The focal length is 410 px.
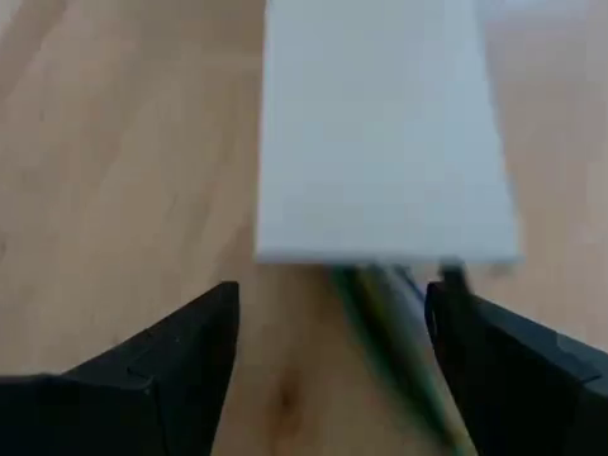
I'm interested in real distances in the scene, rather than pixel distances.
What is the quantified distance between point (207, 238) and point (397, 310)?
6.0 cm

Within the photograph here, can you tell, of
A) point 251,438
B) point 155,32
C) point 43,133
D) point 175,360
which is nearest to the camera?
point 175,360

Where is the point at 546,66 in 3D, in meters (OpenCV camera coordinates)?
(0.096, -0.064, 0.166)

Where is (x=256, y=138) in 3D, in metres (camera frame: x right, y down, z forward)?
(-0.016, -0.030, 0.137)

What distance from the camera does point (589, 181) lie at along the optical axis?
0.147m

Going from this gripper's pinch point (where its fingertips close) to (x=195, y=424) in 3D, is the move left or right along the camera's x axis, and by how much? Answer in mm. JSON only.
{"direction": "left", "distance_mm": 25}

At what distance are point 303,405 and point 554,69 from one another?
0.520 ft

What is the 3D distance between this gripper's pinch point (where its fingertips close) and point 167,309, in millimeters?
44

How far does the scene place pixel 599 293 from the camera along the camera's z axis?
13.2cm

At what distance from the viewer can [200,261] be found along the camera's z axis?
0.393 ft

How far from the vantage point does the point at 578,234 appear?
13.9 cm

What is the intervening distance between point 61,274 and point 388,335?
0.095 m

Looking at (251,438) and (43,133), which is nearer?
(251,438)

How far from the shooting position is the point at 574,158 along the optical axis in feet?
0.493

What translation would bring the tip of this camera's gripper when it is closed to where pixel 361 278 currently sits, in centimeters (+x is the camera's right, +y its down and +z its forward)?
(1.2, -0.5, 1.4)

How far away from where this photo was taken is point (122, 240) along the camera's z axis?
0.390 feet

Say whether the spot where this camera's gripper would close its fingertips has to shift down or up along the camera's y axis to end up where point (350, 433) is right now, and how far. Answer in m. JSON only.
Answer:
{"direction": "down", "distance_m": 0.034}

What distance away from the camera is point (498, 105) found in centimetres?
15.5

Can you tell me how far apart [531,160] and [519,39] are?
0.187 feet

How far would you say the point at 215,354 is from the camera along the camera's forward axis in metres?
0.084

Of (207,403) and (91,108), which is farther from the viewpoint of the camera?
(91,108)

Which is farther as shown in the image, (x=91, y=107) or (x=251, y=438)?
(x=91, y=107)

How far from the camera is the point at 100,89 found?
0.449 ft

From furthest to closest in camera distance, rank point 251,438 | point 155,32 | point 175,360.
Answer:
point 155,32, point 251,438, point 175,360

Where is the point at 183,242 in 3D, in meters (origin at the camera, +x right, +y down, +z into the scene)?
(-0.036, 0.004, 0.121)

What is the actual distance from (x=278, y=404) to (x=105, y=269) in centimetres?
6.2

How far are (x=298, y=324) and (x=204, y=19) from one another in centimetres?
11.8
